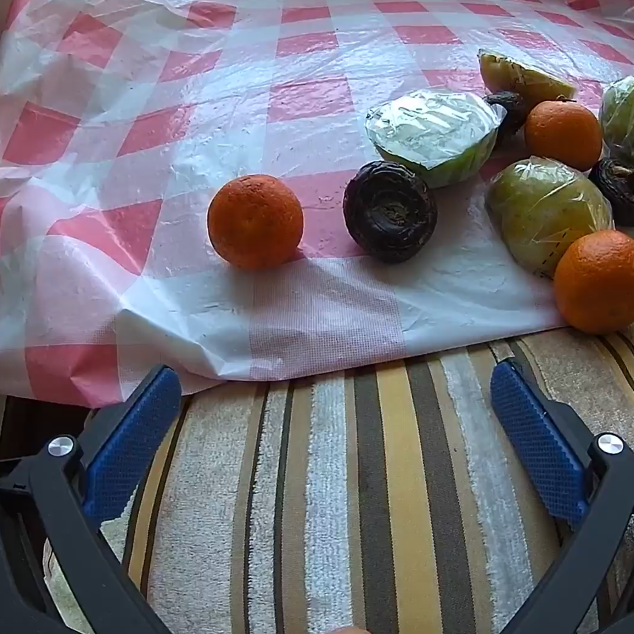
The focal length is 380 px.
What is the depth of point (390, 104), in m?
0.177
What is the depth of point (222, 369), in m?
0.129
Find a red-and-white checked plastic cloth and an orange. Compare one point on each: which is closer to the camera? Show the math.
Red-and-white checked plastic cloth: pixel (211, 51), depth ~ 32.7 cm
Orange: pixel (255, 218), depth ~ 13.6 cm
Compare the depths: 13.6 < 32.7
Closer: orange
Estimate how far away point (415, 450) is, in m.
0.104
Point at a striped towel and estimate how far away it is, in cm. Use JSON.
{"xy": [373, 496], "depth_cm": 9.5}
